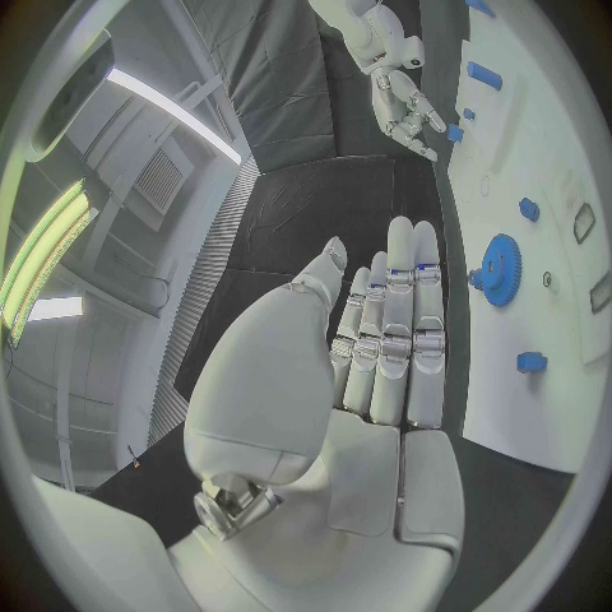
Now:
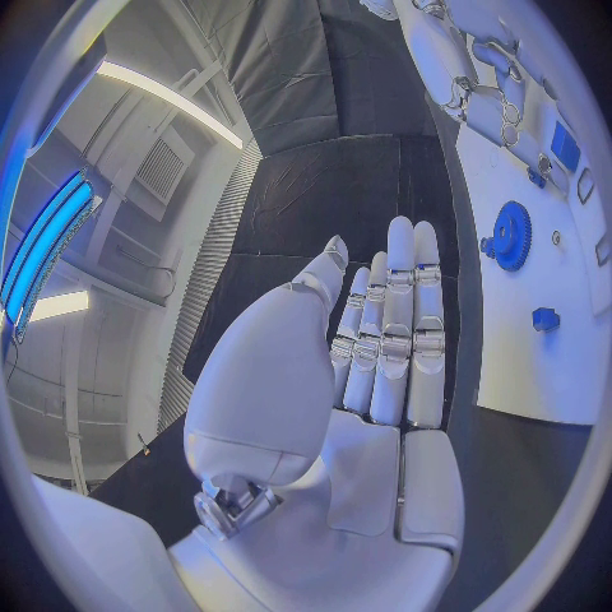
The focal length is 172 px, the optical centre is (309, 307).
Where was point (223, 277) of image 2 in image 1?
[217, 293]
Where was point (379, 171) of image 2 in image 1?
[373, 192]
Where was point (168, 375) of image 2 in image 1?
[160, 387]
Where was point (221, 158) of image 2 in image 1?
[219, 173]
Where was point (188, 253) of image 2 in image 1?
[183, 265]
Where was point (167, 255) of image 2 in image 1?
[163, 266]
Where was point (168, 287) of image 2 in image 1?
[163, 298]
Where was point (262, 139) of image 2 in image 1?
[259, 156]
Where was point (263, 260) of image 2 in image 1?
[257, 278]
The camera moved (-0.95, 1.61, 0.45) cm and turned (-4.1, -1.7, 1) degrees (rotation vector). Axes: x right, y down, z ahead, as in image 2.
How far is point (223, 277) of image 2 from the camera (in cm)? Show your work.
Match in image 1: (217, 293)
Lens distortion: too large to triangulate
Depth by eye ≈ 112.8 cm
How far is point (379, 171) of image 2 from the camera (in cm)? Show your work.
Match in image 1: (373, 192)
Lens distortion: too large to triangulate
Depth by eye ≈ 83.4 cm
